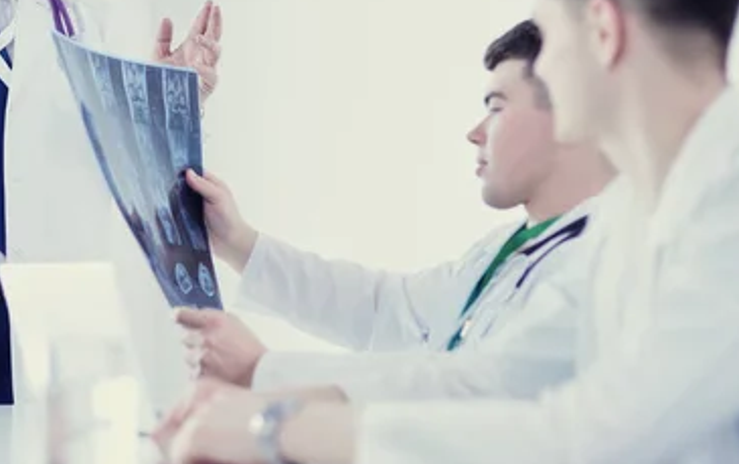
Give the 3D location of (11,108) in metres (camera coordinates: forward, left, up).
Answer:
(2.65, 0.62, 0.21)

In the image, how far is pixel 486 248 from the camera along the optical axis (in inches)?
87.8

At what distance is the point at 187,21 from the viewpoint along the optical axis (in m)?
4.97

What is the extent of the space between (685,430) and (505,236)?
3.95 feet

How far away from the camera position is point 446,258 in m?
4.68

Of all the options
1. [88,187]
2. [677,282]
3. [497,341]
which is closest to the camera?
[677,282]

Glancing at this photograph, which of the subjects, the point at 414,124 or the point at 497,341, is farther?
the point at 414,124

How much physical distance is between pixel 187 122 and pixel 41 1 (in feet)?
2.87

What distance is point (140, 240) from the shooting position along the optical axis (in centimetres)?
173

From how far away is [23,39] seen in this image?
8.76 feet

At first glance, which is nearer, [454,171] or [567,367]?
[567,367]

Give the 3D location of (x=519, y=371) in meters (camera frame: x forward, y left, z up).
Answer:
(1.54, -0.15, -0.14)

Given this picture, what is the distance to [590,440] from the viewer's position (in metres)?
1.10

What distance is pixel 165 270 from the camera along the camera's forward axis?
1.75 metres

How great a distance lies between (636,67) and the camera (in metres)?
1.21

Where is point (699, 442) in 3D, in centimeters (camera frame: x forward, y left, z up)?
(109, -23, -15)

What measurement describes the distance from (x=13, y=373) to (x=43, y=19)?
2.03 feet

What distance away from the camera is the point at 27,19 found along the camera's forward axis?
8.77ft

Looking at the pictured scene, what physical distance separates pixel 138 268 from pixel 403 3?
1.17 m

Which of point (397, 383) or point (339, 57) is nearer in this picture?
point (397, 383)

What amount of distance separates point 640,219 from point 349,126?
3.56 m

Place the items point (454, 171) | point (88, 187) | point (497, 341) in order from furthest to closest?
1. point (454, 171)
2. point (88, 187)
3. point (497, 341)

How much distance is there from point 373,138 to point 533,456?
12.1 ft
